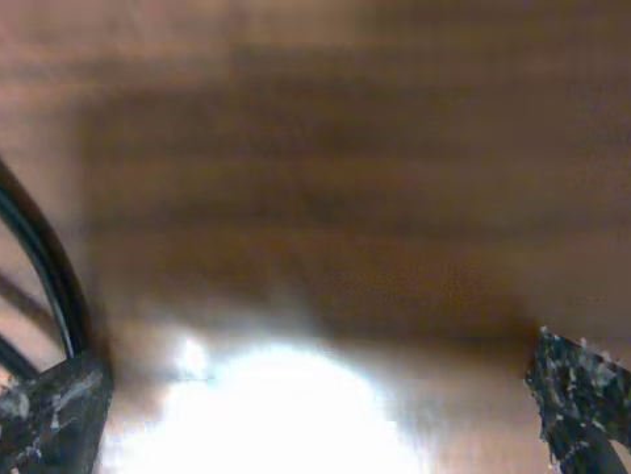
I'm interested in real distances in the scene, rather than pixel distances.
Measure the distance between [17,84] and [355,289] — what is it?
0.267 ft

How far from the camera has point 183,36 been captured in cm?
8.3

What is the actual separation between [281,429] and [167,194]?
2.39 inches

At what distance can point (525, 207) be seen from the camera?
89 mm

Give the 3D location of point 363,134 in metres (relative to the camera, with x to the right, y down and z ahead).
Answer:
(0.010, -0.021, 0.086)

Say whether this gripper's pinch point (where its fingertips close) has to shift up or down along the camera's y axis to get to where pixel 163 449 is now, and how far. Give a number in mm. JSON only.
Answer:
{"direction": "down", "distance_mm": 17}

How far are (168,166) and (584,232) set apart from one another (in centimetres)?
8.8

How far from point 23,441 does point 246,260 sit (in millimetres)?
49

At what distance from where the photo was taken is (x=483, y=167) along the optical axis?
0.088m

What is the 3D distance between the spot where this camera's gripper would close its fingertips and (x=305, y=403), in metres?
0.006

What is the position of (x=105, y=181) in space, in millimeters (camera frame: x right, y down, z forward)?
(-44, -12, 89)

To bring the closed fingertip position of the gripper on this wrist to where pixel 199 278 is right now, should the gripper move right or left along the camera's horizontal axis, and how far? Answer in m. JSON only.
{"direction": "left", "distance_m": 0.024}

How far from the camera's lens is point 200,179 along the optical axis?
89 mm

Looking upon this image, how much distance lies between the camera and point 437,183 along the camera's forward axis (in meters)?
0.088

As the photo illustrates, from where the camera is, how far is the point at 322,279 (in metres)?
0.093

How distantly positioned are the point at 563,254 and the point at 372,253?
1.60 inches

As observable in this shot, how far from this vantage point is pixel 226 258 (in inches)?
3.63

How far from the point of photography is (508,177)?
0.088 m

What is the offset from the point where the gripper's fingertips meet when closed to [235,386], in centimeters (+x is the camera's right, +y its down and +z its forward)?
(-1.7, 0.0, 0.4)

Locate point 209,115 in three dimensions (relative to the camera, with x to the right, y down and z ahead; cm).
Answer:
(-2.1, -2.5, 8.6)

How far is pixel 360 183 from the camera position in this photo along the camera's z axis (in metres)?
0.089
